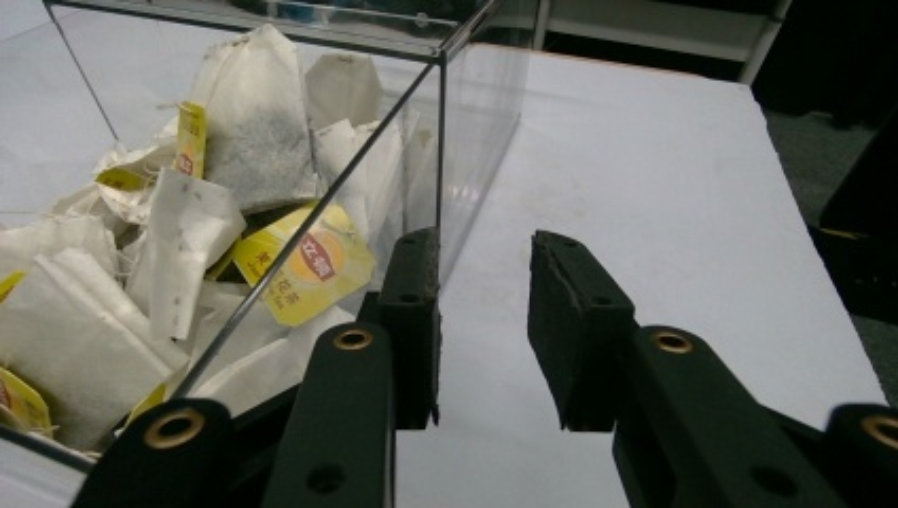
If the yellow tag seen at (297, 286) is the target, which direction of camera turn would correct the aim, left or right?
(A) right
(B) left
B

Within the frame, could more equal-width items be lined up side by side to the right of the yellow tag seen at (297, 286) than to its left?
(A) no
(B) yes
B

